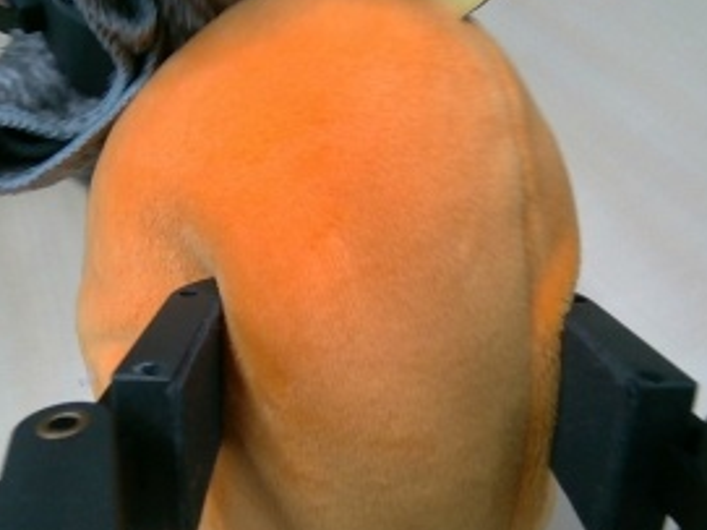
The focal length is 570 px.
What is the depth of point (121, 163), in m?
0.096
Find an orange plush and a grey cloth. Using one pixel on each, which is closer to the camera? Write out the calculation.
Orange plush: pixel (332, 168), depth ≈ 7.9 cm
Grey cloth: pixel (16, 134), depth ≈ 12.3 cm
Comparison: 7.9 < 12.3
Closer: orange plush
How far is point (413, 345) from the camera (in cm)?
7.4
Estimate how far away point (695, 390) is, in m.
0.066
